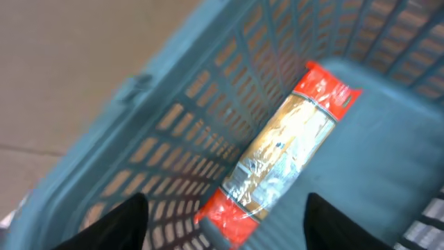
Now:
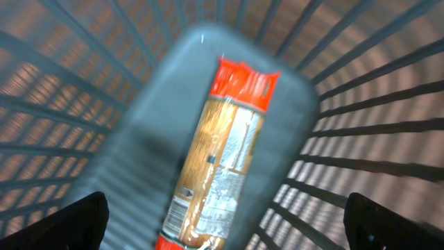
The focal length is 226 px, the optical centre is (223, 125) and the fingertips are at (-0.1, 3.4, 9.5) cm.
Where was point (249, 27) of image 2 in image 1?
[382, 59]
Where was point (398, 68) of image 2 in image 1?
out of view
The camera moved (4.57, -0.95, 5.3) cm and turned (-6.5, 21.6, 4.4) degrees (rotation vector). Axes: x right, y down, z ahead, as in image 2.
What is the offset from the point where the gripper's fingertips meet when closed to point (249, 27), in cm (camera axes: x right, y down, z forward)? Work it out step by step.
Same point in image 1: (382, 59)
Lens distortion: small
With the camera's turn undone = (382, 59) rotated by (6.5, -21.6, -4.4) degrees = (275, 35)
Parallax in x = 275 − 249 = 26 px
Pixels from centre = 275 − 223 = 52 px
Depth = (focal length × move right − pixels from centre × move ahead) / parallax = (226 × 4.57 − 52 × 5.3) / 26 = (1032.82 − 275.6) / 26 = 757.22 / 26 = 29.1 cm
Right of the camera = (x − centre x) × depth / focal length = (249 − 223) × 29.1 / 226 = 3.3 cm
Down from the camera = (y − centre y) × depth / focal length = (27 − 125) × 29.1 / 226 = -12.6 cm
Offset = (right, down, depth) − fingertips = (3.3, -12.6, 29.1) − (-0.1, 3.4, 9.5) = (3.4, -16.0, 19.6) cm
Between the fingers? no
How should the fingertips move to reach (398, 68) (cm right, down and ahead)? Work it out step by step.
Same point in image 1: out of view, so can't triangulate
Estimated depth ≈ 19.2 cm
Right of the camera ≈ 15.1 cm
Down from the camera ≈ -5.0 cm
Offset = (right, down, depth) − fingertips = (15.1, -5.0, 19.2) − (-0.1, 3.4, 9.5) = (15.2, -8.4, 9.7) cm
Between the fingers? no
